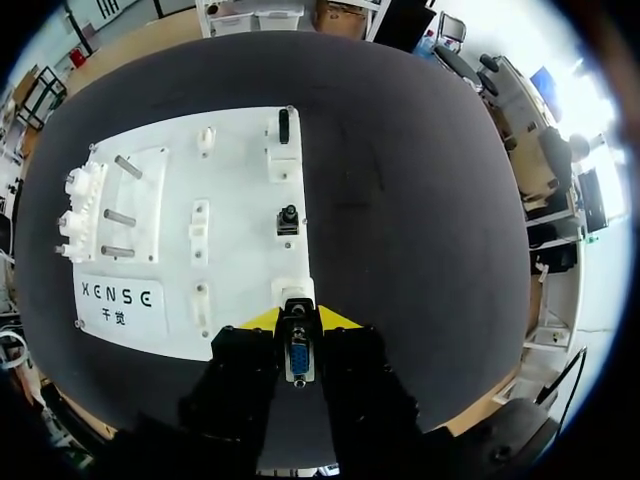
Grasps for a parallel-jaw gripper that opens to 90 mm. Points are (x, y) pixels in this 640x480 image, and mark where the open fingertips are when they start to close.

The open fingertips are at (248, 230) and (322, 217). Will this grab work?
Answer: Yes

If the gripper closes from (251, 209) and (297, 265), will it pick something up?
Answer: No

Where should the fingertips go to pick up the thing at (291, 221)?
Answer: [[263, 229], [308, 221]]

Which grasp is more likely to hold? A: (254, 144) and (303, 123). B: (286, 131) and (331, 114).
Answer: A

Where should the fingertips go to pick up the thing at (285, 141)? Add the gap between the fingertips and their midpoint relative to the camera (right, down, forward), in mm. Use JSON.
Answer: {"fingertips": [[262, 139], [302, 136]], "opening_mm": 35, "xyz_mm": [-22, -83, 168]}

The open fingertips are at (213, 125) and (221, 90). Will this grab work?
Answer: No

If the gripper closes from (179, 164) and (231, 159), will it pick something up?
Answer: No

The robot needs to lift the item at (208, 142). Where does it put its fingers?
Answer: [[190, 146], [224, 139]]

